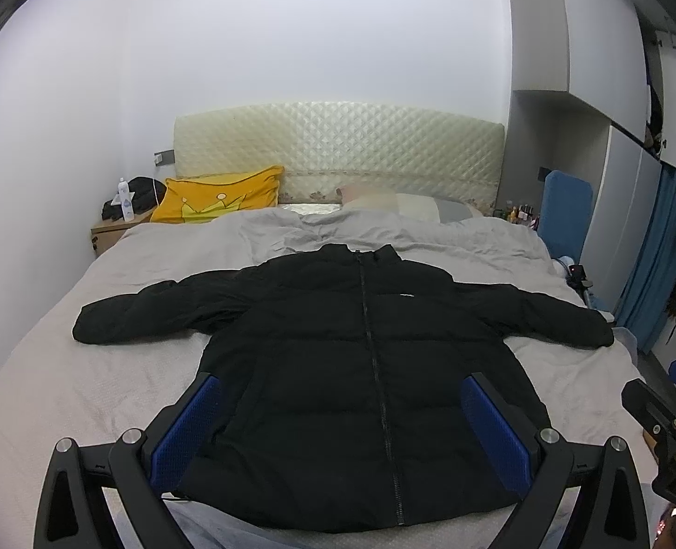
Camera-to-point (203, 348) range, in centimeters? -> 50
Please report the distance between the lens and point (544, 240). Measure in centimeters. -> 106
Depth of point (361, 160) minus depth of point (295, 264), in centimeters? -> 64
